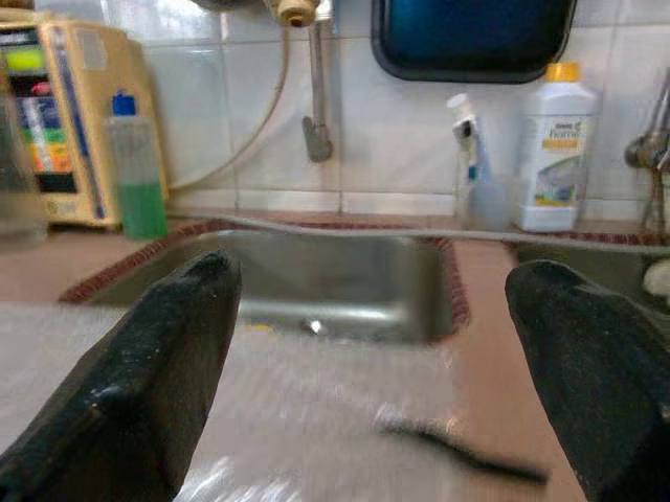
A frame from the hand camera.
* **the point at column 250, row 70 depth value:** 679mm
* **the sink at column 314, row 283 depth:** 682mm
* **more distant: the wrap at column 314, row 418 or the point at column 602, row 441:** The wrap at column 314, row 418
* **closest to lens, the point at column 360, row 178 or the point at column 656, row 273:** The point at column 656, row 273
